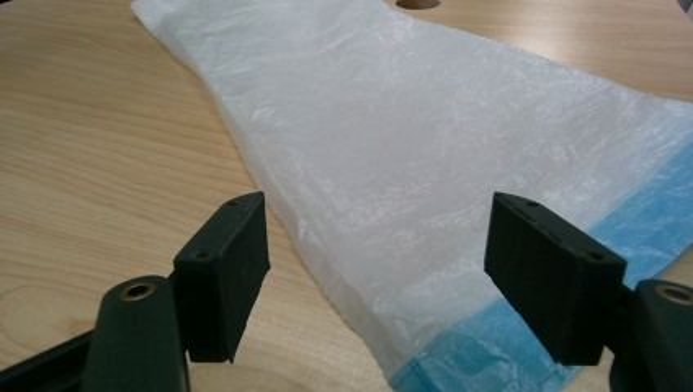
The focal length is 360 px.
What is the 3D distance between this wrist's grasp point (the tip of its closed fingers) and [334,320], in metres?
0.05

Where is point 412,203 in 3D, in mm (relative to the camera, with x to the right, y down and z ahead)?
(33, 4, 176)

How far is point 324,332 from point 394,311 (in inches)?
1.11

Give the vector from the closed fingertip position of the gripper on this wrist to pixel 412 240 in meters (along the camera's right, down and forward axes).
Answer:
(0.021, 0.014, 0.048)

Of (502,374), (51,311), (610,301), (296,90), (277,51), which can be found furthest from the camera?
(277,51)

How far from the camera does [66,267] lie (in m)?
0.16

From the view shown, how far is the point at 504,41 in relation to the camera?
1.006 ft

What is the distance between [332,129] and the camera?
0.22 m

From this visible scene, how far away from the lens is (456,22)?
345 millimetres

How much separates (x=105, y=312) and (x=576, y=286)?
3.31 inches

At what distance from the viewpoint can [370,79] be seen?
0.880 ft

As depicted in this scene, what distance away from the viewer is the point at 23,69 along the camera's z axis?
0.32 metres

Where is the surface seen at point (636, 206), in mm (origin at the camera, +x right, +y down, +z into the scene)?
(138, 5, 167)

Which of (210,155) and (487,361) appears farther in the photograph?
(210,155)

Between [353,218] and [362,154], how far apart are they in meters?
0.05

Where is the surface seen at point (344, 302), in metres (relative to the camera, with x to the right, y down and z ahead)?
(-0.001, 0.043, 0.142)

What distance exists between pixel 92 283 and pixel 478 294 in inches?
6.40

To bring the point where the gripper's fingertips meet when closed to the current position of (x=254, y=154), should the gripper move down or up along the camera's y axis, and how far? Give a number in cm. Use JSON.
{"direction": "up", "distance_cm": 3.1}

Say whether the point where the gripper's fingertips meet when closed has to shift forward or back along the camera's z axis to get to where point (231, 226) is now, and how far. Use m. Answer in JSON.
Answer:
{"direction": "back", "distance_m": 0.033}

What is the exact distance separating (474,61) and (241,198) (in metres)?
0.25

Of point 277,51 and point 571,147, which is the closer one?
point 571,147

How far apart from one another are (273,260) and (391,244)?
0.05 meters

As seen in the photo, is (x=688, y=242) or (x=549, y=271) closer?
(x=549, y=271)

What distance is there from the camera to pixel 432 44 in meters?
0.31

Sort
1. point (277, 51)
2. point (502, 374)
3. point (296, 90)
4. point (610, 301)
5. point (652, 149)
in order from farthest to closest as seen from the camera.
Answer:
point (277, 51) > point (296, 90) > point (652, 149) > point (502, 374) > point (610, 301)

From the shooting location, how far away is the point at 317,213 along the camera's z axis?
0.573ft

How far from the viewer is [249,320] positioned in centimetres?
13.9
